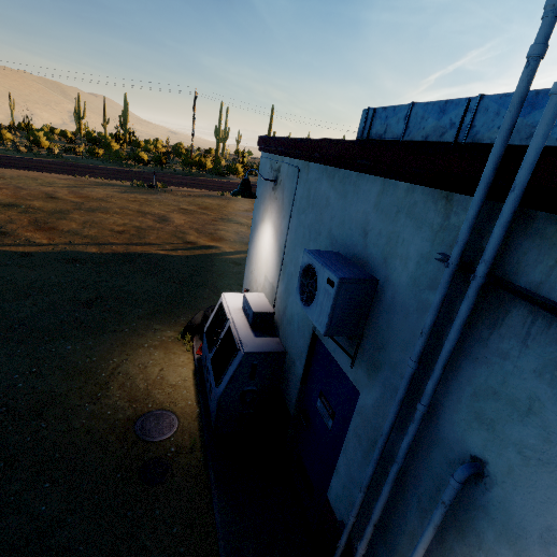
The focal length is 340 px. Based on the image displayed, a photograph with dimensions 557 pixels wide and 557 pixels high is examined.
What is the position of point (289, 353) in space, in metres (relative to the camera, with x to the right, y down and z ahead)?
(0.15, 1.06, 4.78)

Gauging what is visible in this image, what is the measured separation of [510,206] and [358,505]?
253 centimetres

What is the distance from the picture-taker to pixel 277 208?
5.61 m

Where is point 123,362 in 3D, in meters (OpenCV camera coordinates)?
(-3.06, 1.67, 6.51)

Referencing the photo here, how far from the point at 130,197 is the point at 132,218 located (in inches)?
222

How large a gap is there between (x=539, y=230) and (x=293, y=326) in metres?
3.26

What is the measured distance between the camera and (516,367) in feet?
5.97

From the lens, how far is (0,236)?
12.4m

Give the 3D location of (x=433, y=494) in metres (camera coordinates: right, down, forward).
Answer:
(1.02, 1.43, 2.24)

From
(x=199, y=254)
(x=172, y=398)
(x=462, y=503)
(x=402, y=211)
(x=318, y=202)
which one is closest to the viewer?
(x=462, y=503)

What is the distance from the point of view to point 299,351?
4465 mm

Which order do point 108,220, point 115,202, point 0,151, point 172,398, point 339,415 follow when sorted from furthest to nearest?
1. point 0,151
2. point 115,202
3. point 108,220
4. point 172,398
5. point 339,415

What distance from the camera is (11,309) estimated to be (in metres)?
7.89

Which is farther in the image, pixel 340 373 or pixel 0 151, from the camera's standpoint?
pixel 0 151

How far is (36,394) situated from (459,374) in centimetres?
634

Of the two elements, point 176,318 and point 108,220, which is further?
point 108,220

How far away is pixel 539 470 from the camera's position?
1.67m

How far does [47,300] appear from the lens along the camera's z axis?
849cm

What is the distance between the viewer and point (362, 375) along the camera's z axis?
10.1 ft

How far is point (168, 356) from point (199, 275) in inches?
200

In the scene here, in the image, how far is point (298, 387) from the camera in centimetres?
443

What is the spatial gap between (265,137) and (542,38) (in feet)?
16.1
